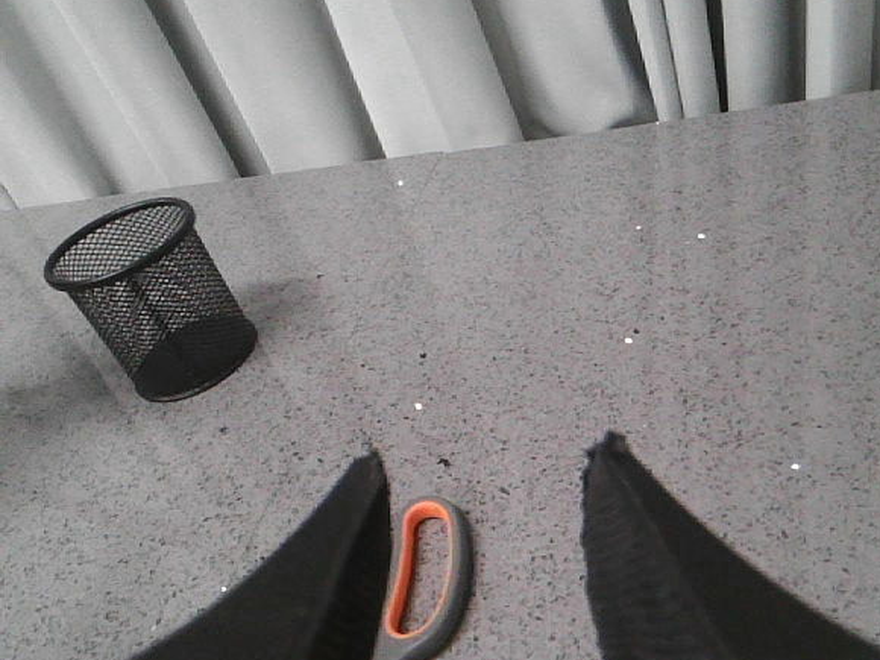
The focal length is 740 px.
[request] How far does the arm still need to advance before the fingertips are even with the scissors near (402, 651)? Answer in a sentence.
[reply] Ignoring sideways offset, the scissors near (402, 651) is ahead of the fingertips along the approach axis by 12.3 cm.
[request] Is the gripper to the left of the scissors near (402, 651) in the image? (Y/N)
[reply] N
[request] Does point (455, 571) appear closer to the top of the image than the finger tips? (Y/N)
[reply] N.
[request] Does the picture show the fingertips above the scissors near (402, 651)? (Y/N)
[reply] Y.
